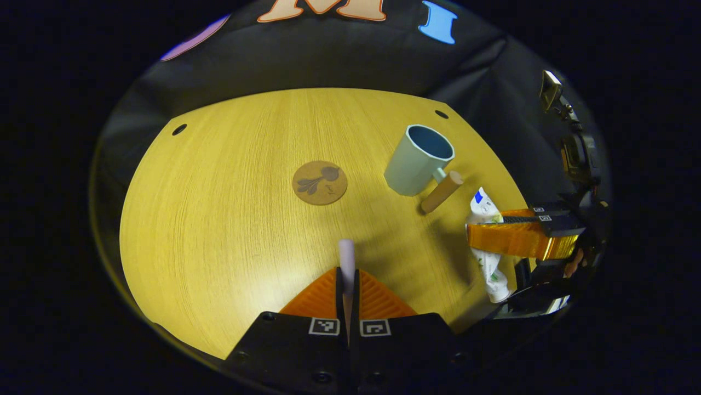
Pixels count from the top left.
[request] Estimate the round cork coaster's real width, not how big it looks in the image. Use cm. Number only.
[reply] 8.2
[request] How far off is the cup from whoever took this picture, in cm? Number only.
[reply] 23.4
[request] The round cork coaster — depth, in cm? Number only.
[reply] 25.6
